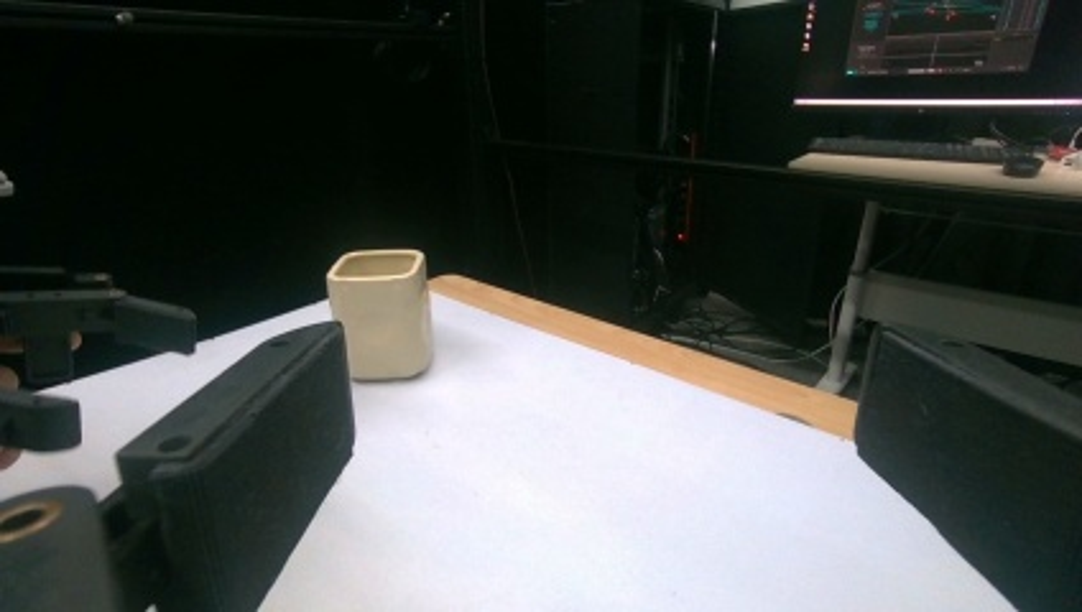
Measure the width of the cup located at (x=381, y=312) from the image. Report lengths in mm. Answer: roughly 88mm
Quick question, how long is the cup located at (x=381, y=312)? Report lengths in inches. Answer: Maybe 5.1in.
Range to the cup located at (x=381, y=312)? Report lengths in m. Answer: Estimated at 0.500m.
